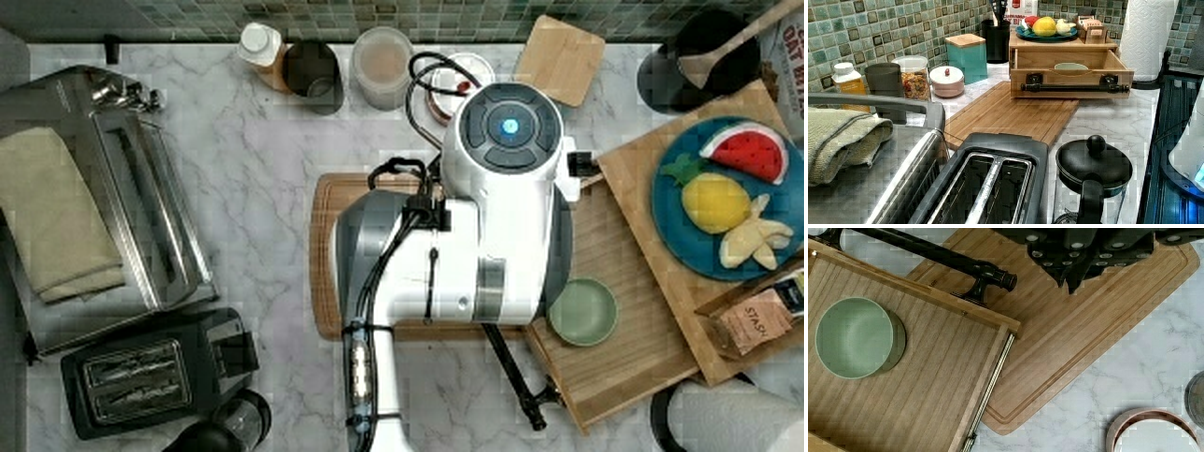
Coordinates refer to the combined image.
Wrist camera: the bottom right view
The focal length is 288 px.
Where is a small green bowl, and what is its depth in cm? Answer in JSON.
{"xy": [854, 337], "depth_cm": 43.0}
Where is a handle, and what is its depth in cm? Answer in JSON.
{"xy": [990, 274], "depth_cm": 37.6}
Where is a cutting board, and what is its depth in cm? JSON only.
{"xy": [1097, 335], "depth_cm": 43.2}
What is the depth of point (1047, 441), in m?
0.424
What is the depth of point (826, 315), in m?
0.385
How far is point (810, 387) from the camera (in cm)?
43.5
